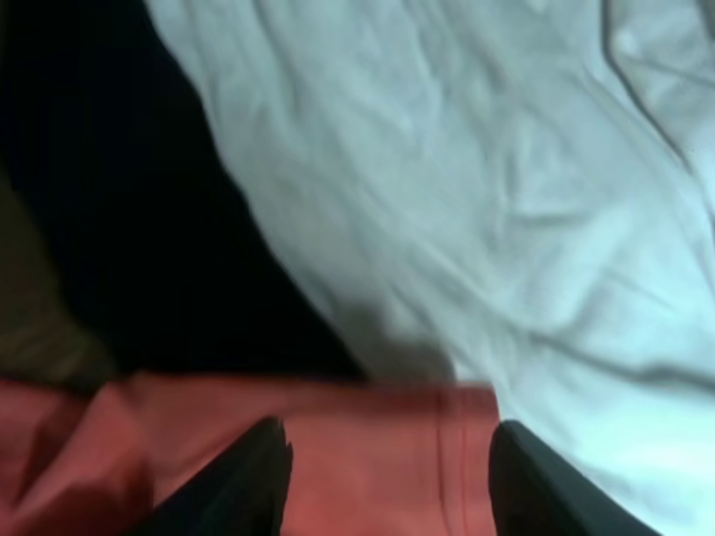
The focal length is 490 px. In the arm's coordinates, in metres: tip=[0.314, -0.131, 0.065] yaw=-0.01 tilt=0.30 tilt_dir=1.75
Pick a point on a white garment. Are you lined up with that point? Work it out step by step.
White garment: at (551, 177)
Going straight down, the gripper lands at: (397, 367)
Error right in the picture: about 0.042 m
Error up in the picture: about 0.053 m
Picture right, in the arm's axes = (cos(yaw), sin(yaw)) = (cos(-0.01), sin(-0.01)) = (1.000, -0.010)
Picture up, in the arm's axes = (-sin(yaw), cos(yaw)) = (0.010, 1.000)
Move = error right * picture right + error up * picture up = 0.042 * (1.000, -0.010) + 0.053 * (0.010, 1.000) = (0.043, 0.053) m
Target = tip + move = (0.314, -0.131) + (0.043, 0.053) = (0.357, -0.078) m
Length of the move = sqrt(0.043^2 + 0.053^2) = 0.068 m
Lined up (within 0.02 m)? 0.068 >= 0.02, so no
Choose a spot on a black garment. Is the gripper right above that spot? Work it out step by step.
Black garment: at (178, 288)
Going straight down, the gripper lands at: (397, 367)
Error right in the picture: about -0.072 m
Error up in the picture: about 0.019 m
Picture right, in the arm's axes = (cos(yaw), sin(yaw)) = (cos(-0.01), sin(-0.01)) = (1.000, -0.010)
Picture up, in the arm's axes = (-sin(yaw), cos(yaw)) = (0.010, 1.000)
Move = error right * picture right + error up * picture up = -0.072 * (1.000, -0.010) + 0.019 * (0.010, 1.000) = (-0.072, 0.020) m
Target = tip + move = (0.314, -0.131) + (-0.072, 0.020) = (0.242, -0.111) m
Length of the move = sqrt((-0.072)^2 + 0.020^2) = 0.075 m
Lined up (within 0.02 m)? 0.075 >= 0.02, so no
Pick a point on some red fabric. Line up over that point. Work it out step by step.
Red fabric: at (42, 462)
Going straight down, the gripper lands at: (397, 367)
Error right in the picture: about -0.135 m
Error up in the picture: about -0.051 m
Picture right, in the arm's axes = (cos(yaw), sin(yaw)) = (cos(-0.01), sin(-0.01)) = (1.000, -0.010)
Picture up, in the arm's axes = (-sin(yaw), cos(yaw)) = (0.010, 1.000)
Move = error right * picture right + error up * picture up = -0.135 * (1.000, -0.010) + (-0.051) * (0.010, 1.000) = (-0.136, -0.050) m
Target = tip + move = (0.314, -0.131) + (-0.136, -0.050) = (0.178, -0.181) m
Length of the move = sqrt((-0.136)^2 + (-0.050)^2) = 0.145 m
Already lined up (within 0.02 m)? 0.145 >= 0.02, so no
